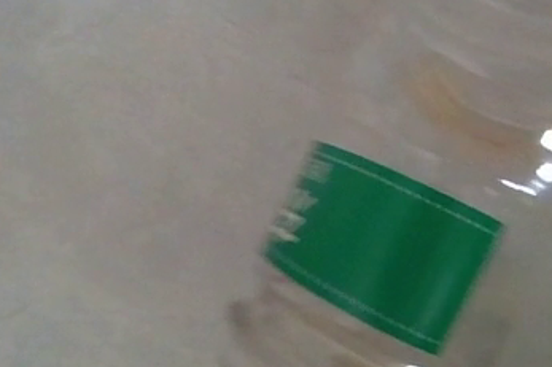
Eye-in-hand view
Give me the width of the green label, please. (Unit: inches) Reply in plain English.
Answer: The green label measures 0.7 inches across.
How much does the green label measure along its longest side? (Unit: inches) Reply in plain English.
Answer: Judging from the image, the green label is about 1.1 inches long.
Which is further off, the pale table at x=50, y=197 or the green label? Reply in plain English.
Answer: Given the pale table and the green label, the farther one from the lens is the pale table.
